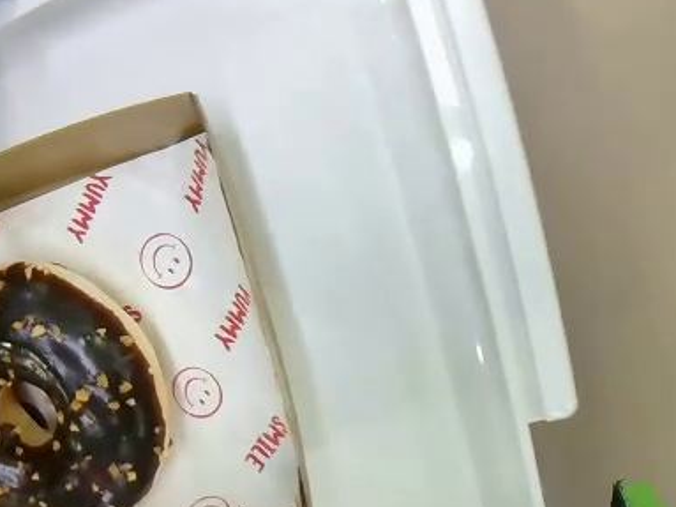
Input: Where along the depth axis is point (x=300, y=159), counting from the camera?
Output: 18.8 centimetres, roughly.
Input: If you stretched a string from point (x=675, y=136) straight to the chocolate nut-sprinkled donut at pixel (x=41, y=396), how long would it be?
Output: Roughly 22.1 centimetres.
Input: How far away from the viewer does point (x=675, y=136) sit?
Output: Approximately 18.3 centimetres.
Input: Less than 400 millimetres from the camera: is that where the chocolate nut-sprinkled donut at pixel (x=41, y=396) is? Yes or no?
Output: yes
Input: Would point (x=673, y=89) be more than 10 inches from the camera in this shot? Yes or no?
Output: no
